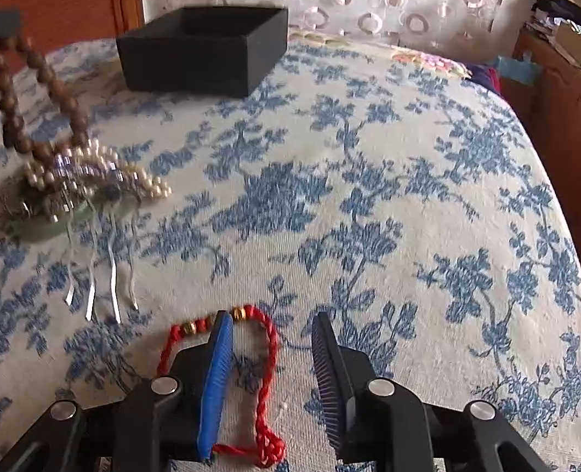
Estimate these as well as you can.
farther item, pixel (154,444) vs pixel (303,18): Pixel (303,18)
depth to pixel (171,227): 173 millimetres
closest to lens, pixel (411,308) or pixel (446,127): Pixel (411,308)
